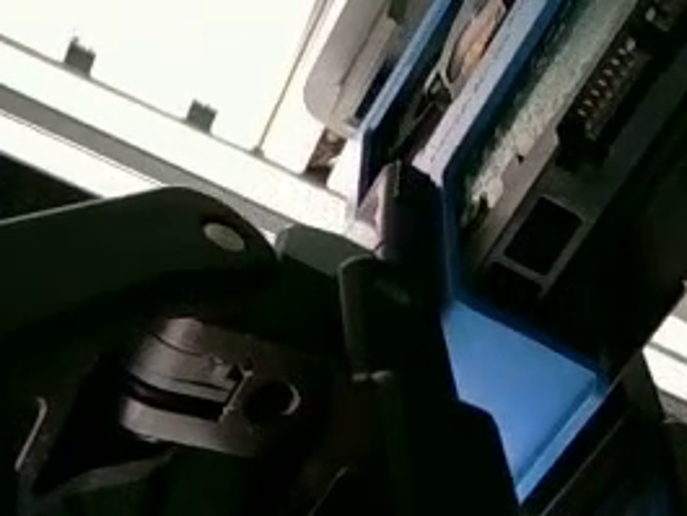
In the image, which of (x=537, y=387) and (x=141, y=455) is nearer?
(x=141, y=455)

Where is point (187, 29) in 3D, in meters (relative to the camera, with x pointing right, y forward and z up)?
(-0.046, 0.317, 0.068)

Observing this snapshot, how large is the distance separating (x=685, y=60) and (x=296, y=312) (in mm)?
53

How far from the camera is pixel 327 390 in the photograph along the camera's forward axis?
112 millimetres

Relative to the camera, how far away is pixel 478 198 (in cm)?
14.3

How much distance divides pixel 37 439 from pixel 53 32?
0.248 metres

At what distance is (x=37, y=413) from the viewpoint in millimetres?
94

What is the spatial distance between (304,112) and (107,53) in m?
0.062

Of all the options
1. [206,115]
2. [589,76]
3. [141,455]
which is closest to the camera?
[141,455]

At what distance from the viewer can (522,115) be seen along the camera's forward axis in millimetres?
141

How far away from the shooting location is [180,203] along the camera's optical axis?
0.114 meters

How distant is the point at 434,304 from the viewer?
0.123 metres

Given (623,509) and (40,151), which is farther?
(40,151)

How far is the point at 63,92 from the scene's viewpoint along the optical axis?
328 mm

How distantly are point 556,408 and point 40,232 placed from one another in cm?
6.7

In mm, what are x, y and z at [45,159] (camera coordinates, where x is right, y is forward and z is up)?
(-95, 337, 31)

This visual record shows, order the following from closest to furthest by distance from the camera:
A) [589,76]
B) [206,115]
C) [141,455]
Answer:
[141,455] < [589,76] < [206,115]

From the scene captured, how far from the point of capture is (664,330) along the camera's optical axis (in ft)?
1.137

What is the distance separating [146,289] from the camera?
0.099 metres

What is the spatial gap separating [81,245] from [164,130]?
9.28 inches

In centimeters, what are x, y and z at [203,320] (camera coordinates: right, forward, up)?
(-1.4, 10.7, -0.7)

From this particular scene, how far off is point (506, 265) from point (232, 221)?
1.42 inches

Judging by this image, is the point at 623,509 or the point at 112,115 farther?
the point at 112,115
